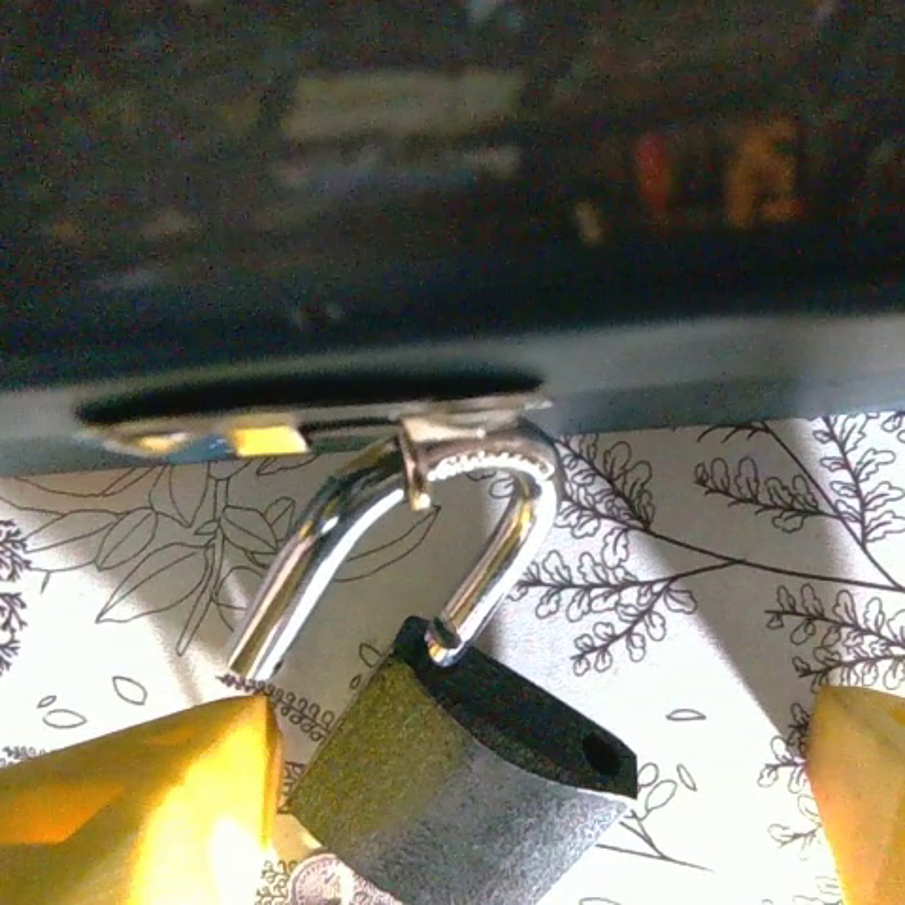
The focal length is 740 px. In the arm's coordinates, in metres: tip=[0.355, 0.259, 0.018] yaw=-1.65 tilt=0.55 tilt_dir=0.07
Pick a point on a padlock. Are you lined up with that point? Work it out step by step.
Padlock: at (459, 787)
Going straight down, the gripper lands at: (546, 732)
Gap right in the picture ≈ -0.008 m
Gap up in the picture ≈ -0.002 m
Picture right, in the arm's axes = (cos(yaw), sin(yaw)) = (cos(-1.65), sin(-1.65)) = (-0.079, -0.997)
Picture up, in the arm's axes = (-sin(yaw), cos(yaw)) = (0.997, -0.079)
Move = gap right · picture right + gap up · picture up = -0.008 · (-0.079, -0.997) + (-0.002) · (0.997, -0.079) = (-0.001, 0.008) m
Goal = tip + move = (0.355, 0.259) + (-0.001, 0.008) = (0.354, 0.267) m
Length of the move = √((-0.001)² + 0.008²) = 0.008 m
Lined up (within 0.02 m)? 0.008 < 0.02, so yes
